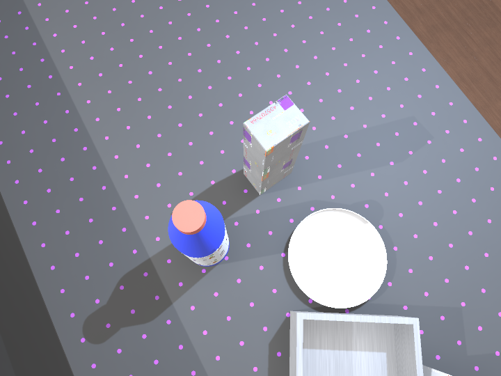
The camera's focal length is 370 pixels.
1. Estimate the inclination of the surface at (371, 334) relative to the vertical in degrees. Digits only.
90
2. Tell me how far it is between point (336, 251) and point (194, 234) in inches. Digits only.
9.3
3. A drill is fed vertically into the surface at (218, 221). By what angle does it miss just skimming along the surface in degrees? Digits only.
24
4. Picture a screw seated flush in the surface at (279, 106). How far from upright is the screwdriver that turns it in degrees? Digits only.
0
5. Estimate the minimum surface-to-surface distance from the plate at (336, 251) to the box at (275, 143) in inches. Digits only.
2.6
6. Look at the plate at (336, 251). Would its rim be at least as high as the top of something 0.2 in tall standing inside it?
yes
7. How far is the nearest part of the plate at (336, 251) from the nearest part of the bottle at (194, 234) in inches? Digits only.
3.2
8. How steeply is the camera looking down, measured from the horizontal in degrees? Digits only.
73
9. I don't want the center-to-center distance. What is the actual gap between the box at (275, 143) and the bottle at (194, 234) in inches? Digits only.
2.8
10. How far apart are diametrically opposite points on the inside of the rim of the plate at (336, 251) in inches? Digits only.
5.1
